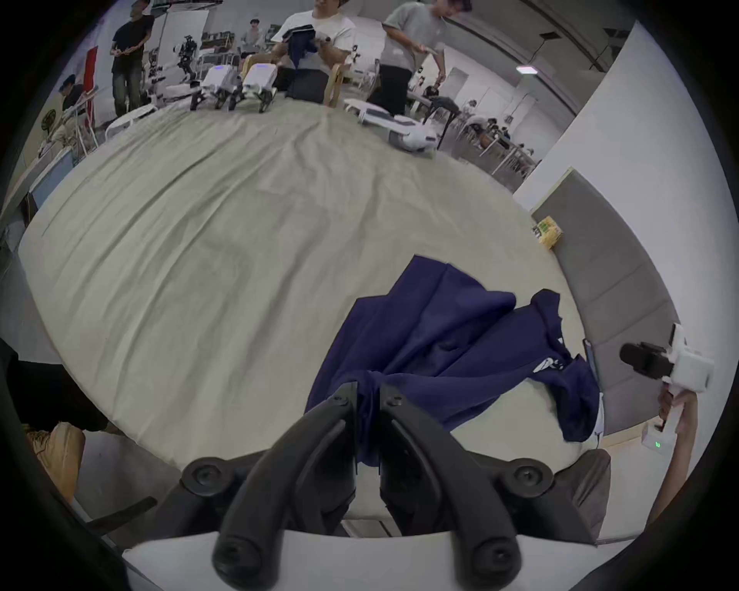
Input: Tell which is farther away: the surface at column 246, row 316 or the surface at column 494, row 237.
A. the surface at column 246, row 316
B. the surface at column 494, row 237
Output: B. the surface at column 494, row 237
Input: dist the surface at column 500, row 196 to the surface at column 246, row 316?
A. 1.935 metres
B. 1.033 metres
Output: B. 1.033 metres
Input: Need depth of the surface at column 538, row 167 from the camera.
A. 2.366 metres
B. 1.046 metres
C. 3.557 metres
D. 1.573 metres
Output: B. 1.046 metres
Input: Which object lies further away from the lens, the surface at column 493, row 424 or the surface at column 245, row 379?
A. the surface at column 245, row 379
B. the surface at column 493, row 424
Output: B. the surface at column 493, row 424
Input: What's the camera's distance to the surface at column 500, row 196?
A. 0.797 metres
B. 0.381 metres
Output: A. 0.797 metres
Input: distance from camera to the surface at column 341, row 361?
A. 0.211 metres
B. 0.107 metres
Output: A. 0.211 metres
